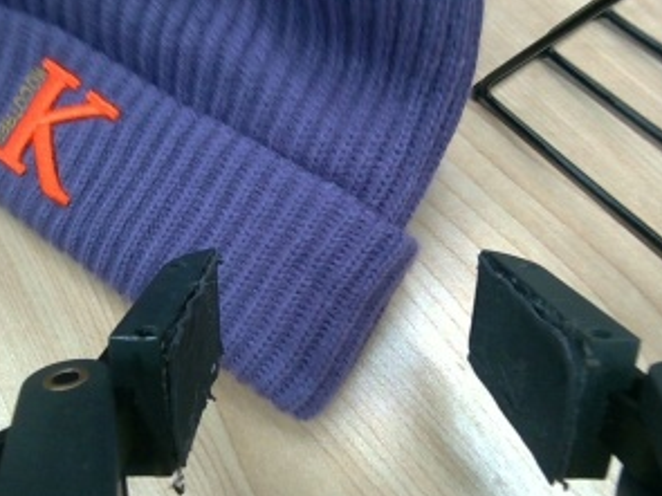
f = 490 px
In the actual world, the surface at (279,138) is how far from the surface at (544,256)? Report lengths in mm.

95 mm.

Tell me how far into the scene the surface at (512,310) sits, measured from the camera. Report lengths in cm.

8.7 cm.

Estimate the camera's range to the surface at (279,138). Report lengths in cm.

16.2 cm.

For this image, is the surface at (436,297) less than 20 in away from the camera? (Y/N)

Y.

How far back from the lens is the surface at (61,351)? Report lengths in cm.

15.8 cm.

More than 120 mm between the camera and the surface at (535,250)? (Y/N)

Y.

